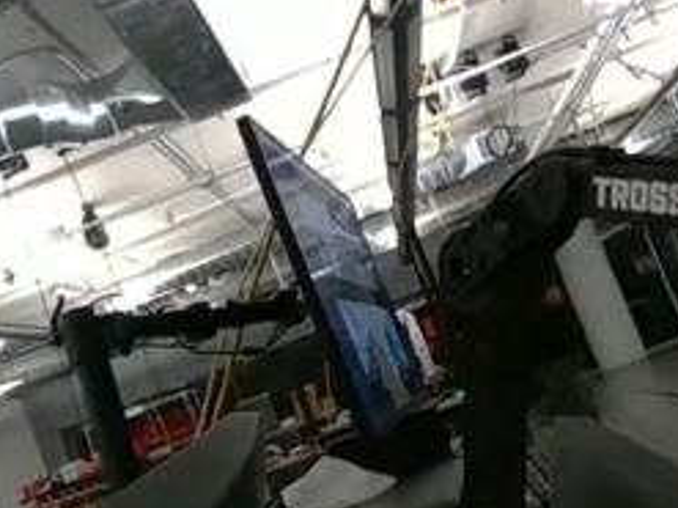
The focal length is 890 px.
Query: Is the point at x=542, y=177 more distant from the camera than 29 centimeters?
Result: yes
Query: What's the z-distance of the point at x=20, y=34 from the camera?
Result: Roughly 374 centimeters from the viewpoint.
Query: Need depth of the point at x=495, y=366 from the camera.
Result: Around 66 centimeters.
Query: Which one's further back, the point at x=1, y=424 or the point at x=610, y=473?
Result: The point at x=1, y=424 is farther.
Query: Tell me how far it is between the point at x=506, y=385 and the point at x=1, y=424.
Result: They're about 496 centimeters apart.
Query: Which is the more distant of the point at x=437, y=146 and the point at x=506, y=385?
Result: The point at x=437, y=146, by depth.
